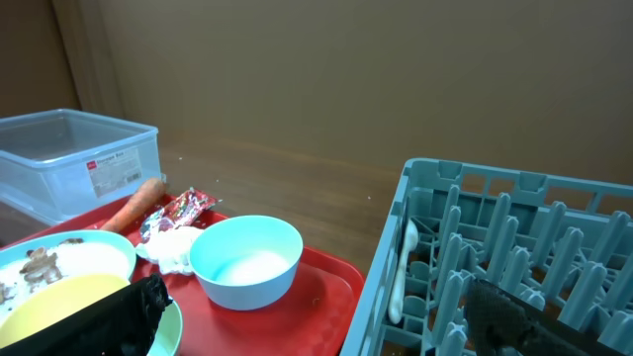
find the forward offset of the light-blue bowl at (244, 255) from the fingertips along the gripper's pointing direction
Roughly is fine. Tell me briefly.
About 24 cm.
Horizontal alignment with the light-blue bowl at (244, 255) requires moving which way, left or right? Tell me briefly.
left
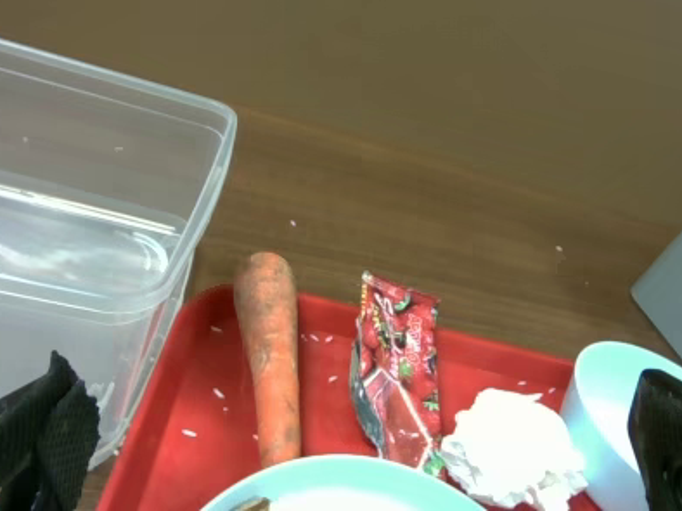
find the forward offset of the light-blue bowl at (367, 475) from the fingertips along the gripper's pointing direction
Roughly is fine. Tell me briefly.
About 10 cm.
